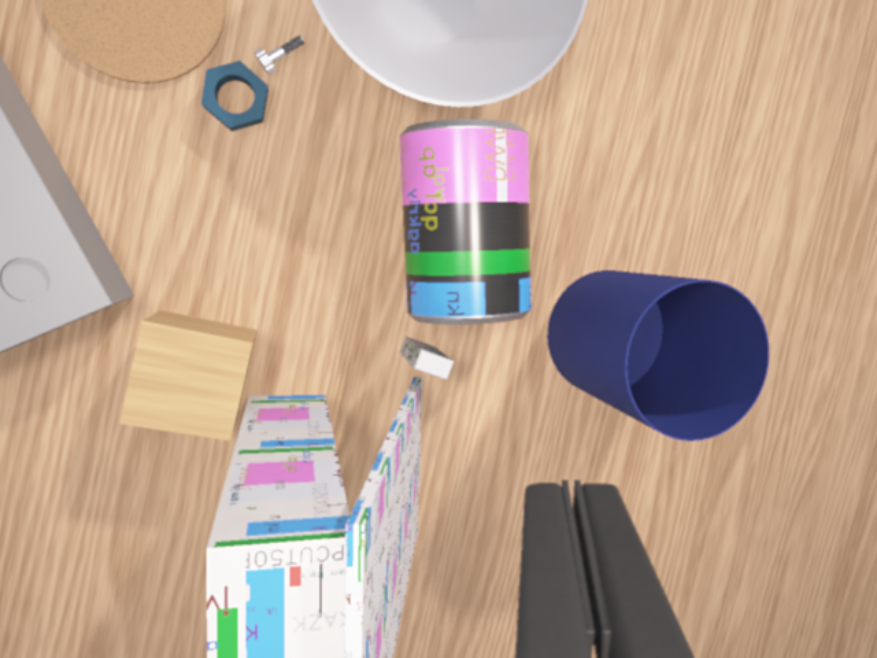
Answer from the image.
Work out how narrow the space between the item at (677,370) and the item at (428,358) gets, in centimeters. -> 7.7
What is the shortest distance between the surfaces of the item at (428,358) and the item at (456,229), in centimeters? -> 1.4
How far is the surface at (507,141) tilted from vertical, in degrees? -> 64
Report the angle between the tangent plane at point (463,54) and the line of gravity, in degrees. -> 45
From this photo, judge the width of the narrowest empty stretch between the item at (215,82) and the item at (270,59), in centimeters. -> 0.6
